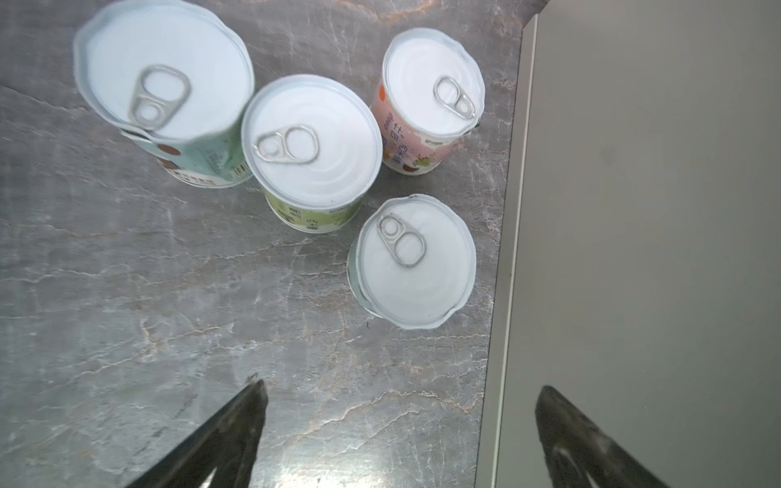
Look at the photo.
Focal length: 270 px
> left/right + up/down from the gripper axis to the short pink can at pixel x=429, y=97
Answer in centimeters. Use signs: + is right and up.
2.2, 8.6
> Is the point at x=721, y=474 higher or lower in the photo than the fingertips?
lower
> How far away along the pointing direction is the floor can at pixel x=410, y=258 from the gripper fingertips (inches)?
3.0
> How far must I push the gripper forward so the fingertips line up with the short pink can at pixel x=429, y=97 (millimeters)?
141
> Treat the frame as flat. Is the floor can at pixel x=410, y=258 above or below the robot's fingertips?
above
